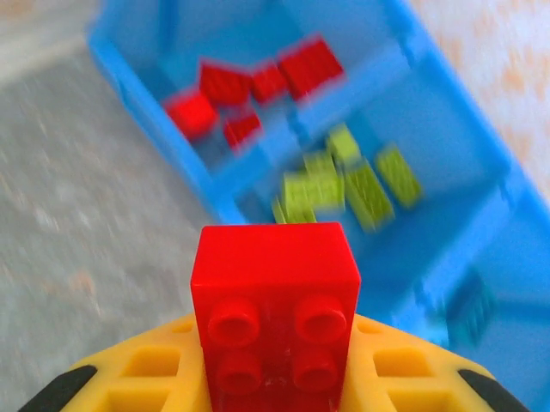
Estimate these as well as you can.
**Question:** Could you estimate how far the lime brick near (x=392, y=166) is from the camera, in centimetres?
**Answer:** 37.9 cm

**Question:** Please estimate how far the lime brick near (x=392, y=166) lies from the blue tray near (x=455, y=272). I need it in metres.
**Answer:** 0.155 m

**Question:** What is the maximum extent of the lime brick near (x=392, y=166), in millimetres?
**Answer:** 70 mm

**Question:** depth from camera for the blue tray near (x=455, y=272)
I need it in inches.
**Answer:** 10.1 in

